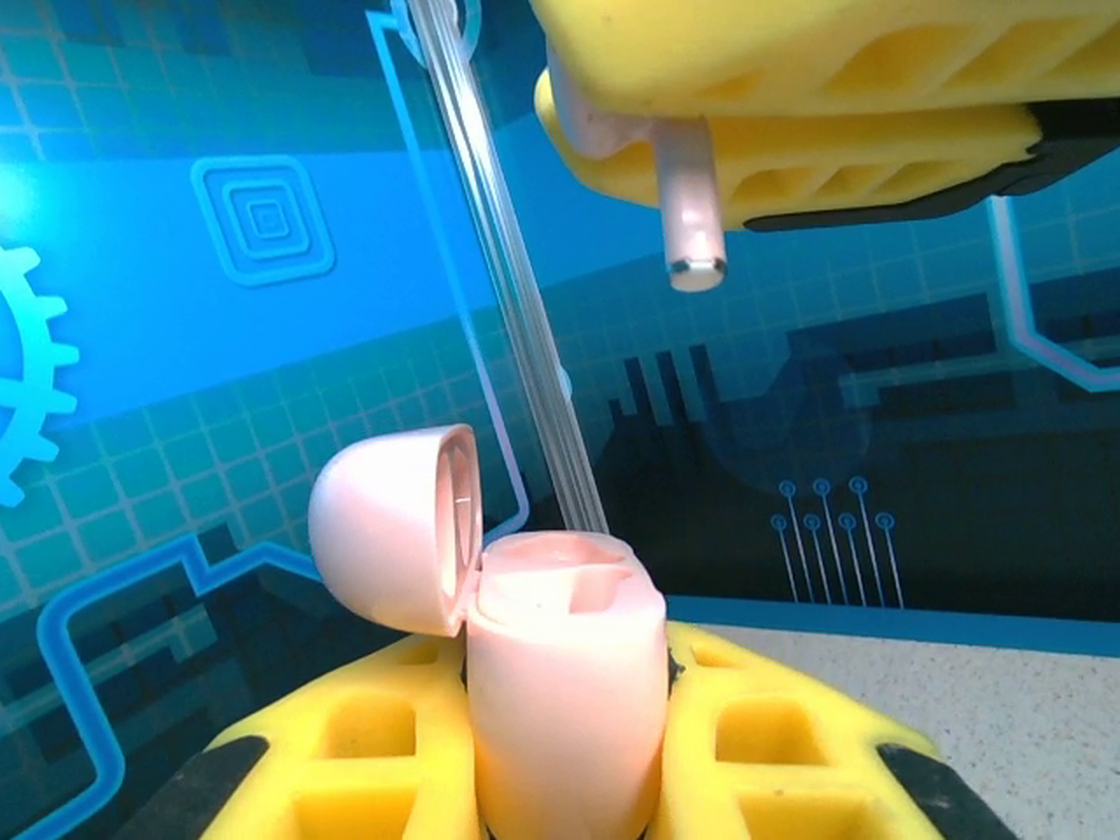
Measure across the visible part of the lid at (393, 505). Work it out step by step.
Real span ≈ 2.0 cm
Edge pixels: (391, 435), (399, 629)
Apparent span = √((399 − 391)² + (629 − 435)²) = 194 px
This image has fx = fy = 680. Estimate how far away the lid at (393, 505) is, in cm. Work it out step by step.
Depth = focal length × real span / apparent span = 680 × 2.0 / 194 = 7.0 cm
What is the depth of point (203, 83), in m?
0.600
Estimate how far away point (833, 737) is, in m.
0.061
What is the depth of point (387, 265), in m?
0.723
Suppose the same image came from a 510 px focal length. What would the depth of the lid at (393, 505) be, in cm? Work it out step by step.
Depth = focal length × real span / apparent span = 510 × 2.0 / 194 = 5.3 cm
